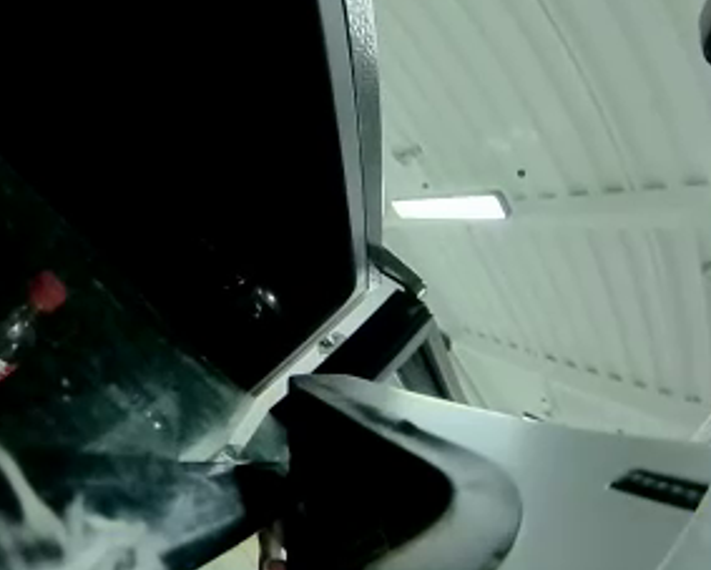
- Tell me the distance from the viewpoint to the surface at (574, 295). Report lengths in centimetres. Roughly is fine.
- 296 cm
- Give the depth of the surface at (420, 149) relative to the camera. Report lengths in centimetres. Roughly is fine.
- 300 cm
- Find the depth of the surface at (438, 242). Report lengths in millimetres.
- 3816 mm
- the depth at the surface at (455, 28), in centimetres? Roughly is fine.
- 194 cm
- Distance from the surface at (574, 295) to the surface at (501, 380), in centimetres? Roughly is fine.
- 205 cm
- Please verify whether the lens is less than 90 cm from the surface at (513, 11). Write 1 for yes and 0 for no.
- 0
